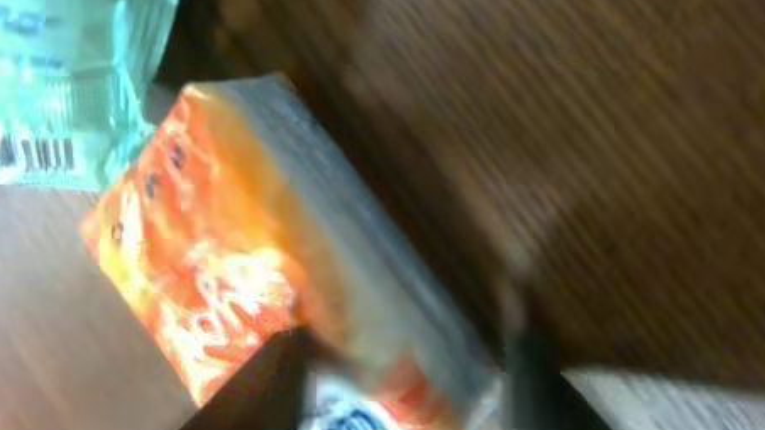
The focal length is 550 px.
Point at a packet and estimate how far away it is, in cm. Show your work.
Position in the image: (275, 195)
Endpoints: (165, 123), (494, 372)
Apparent size = sqrt((494 - 165)^2 + (372 - 123)^2) = 413 px
Physical size ≈ 7.4 cm
Distance from the camera = focal length * physical size / apparent size = 550 * 7.4 / 413 = 9.9 cm
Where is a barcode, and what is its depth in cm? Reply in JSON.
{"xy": [31, 154], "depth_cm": 10.8}
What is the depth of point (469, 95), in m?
0.10
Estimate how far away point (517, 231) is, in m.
0.10
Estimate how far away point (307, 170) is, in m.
0.10
